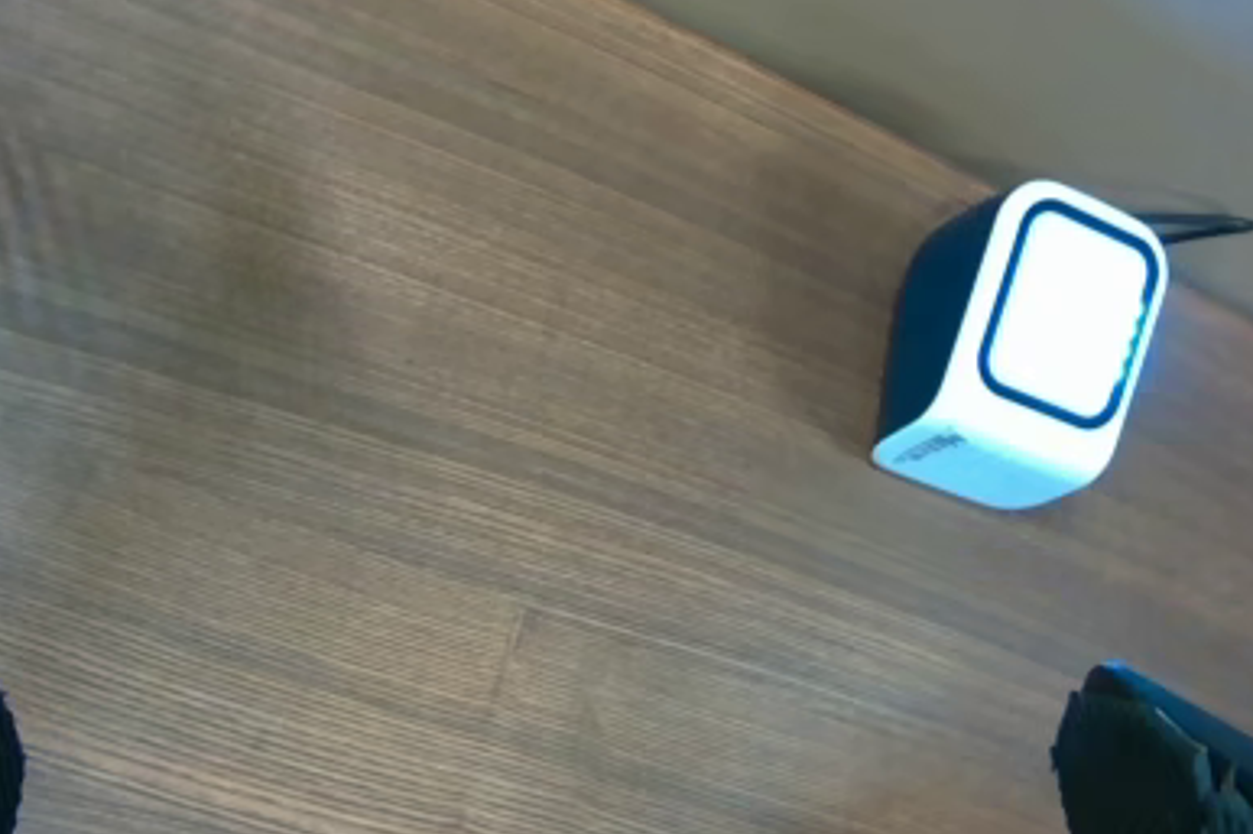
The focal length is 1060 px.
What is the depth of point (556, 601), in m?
0.41
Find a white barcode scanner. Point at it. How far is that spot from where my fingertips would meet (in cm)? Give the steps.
Where the fingertips would meet: pixel (533, 728), depth ≈ 9.5 cm
White barcode scanner: pixel (1030, 306), depth ≈ 42.5 cm
Forward = object depth − fingertip depth = 42.5 − 9.5 = 33.0 cm
Right of the fingertips ≈ 19.8 cm
Down from the fingertips ≈ -5.4 cm
Total distance = √(forward² + right² + down²) = √(33.0² + 19.8² + (-5.4)²) = 38.9 cm
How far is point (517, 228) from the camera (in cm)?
44.5
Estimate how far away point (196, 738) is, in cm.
35.1
